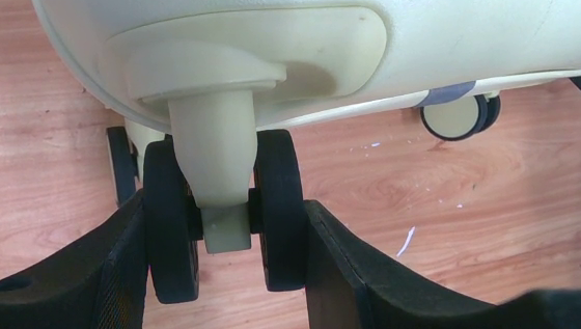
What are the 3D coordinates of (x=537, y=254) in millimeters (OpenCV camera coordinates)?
(279, 102, 546)

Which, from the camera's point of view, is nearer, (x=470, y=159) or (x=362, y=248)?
(x=362, y=248)

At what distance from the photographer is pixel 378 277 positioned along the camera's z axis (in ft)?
0.28

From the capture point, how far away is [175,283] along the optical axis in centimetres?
12.8

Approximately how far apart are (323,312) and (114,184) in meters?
0.27

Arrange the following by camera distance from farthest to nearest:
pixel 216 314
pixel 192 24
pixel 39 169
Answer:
1. pixel 216 314
2. pixel 39 169
3. pixel 192 24

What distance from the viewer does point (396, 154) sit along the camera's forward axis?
1.446 feet

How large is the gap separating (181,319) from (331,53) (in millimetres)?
321

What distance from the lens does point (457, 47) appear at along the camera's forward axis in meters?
0.14

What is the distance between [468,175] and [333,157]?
0.527 feet

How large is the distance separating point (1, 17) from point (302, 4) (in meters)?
0.28

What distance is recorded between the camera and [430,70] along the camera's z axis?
0.14 metres

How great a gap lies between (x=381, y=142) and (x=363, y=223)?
0.257ft

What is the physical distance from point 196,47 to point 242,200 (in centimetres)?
4.6

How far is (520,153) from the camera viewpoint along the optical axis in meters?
0.51

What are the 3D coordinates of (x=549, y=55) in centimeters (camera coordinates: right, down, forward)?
(8.7, -3.7, 15.9)

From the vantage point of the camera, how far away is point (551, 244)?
0.55 metres

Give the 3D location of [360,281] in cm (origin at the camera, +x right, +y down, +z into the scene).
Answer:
(1.2, 2.1, 8.4)

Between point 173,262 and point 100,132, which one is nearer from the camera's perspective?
point 173,262

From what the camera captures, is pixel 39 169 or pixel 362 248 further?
pixel 39 169

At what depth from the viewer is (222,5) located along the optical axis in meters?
0.10

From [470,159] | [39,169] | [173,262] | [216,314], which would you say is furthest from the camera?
[470,159]

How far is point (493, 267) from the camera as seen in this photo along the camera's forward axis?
0.52 meters
